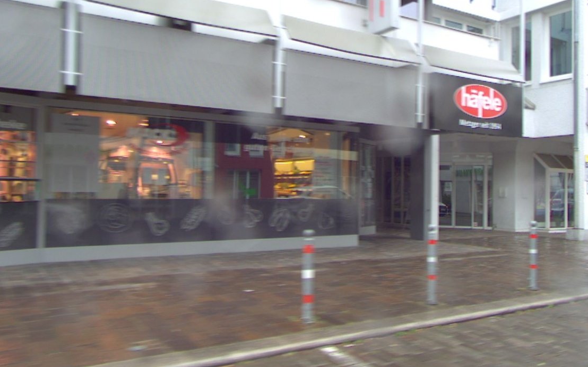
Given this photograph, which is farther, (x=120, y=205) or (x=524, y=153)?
(x=524, y=153)

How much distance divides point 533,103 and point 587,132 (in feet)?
5.49

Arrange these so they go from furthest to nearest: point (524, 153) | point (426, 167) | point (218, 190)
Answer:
point (524, 153), point (426, 167), point (218, 190)

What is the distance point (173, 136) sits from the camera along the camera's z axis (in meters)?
9.54

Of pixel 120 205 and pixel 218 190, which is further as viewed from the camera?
pixel 218 190

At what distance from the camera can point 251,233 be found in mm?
10436

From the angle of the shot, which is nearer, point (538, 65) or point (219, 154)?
point (219, 154)

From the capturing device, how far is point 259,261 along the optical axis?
861 centimetres

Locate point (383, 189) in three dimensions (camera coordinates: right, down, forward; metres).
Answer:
(3.38, 0.21, 19.92)

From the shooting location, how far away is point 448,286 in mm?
18130

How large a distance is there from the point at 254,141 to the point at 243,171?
639 mm

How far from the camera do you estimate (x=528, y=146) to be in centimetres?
1761

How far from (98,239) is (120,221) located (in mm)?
471

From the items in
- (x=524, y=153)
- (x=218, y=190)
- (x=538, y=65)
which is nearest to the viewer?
(x=218, y=190)

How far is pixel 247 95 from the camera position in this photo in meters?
7.72

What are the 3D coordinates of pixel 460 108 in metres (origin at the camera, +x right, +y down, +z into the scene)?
(3.18, -1.37, 10.09)

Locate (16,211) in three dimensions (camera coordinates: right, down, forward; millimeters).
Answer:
(-4366, 421, 8057)

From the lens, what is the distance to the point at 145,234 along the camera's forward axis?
30.4ft

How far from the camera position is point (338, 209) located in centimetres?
1166

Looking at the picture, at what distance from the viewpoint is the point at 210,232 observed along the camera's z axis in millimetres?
10001

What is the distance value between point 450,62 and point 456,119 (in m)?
1.03

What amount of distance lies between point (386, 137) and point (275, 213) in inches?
320

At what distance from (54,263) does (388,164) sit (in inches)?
614
